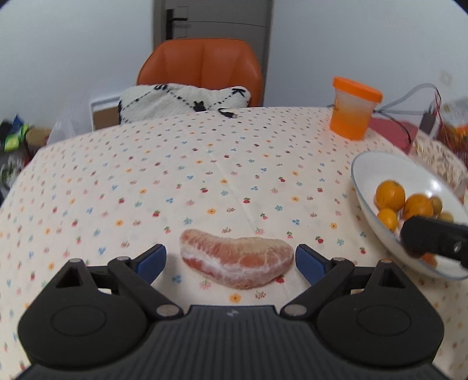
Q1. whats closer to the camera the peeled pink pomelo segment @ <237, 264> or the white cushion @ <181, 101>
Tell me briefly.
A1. The peeled pink pomelo segment sits closer.

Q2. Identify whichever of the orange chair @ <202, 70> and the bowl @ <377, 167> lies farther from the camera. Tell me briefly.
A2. The orange chair.

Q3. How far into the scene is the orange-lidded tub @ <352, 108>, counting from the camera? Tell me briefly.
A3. It's 32.8cm away.

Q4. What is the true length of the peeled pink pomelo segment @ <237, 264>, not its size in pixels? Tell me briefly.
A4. Roughly 8.0cm at its longest.

